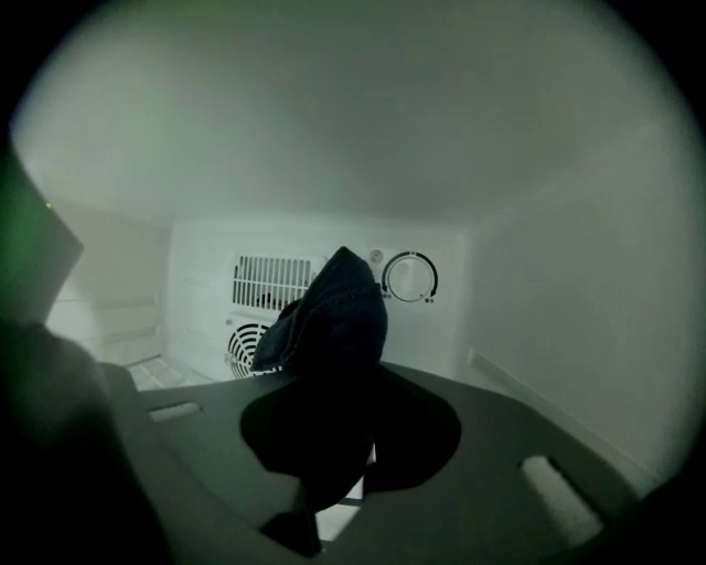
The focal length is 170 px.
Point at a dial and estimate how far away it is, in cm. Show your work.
Pixel: (409, 277)
Edges: (382, 277), (437, 277)
Apparent size = 437 - 382 = 55 px
Real size ≈ 4.4 cm
Distance from the camera = focal length * real size / apparent size = 170 * 4.4 / 55 = 13.6 cm
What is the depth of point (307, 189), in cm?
9.7
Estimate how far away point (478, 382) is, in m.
0.09
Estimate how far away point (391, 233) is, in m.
0.13
